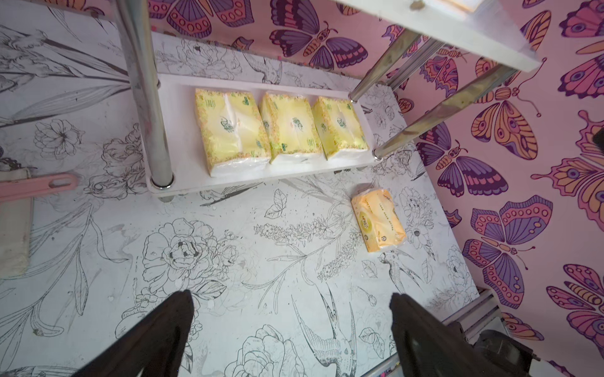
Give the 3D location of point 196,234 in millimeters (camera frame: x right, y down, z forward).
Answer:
(-158, 77, 349)

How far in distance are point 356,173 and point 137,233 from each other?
47.9cm

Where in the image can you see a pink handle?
(39, 186)

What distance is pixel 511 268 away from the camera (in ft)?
1.871

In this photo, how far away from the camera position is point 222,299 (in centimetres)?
33.2

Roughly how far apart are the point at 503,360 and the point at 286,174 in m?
0.468

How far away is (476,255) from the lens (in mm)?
636

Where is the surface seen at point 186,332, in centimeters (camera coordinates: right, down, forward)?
(-4.6, 6.0, 9.1)

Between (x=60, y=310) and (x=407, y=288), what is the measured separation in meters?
0.607

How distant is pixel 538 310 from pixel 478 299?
116 millimetres

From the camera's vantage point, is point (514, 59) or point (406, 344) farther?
point (514, 59)

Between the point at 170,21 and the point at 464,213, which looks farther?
the point at 464,213

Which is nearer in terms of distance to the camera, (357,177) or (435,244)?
(357,177)

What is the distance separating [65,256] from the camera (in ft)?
0.902

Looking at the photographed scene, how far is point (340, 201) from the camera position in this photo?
0.501m

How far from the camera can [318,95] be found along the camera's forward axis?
500 millimetres

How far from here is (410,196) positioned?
620 mm

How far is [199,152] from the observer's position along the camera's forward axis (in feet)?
1.088
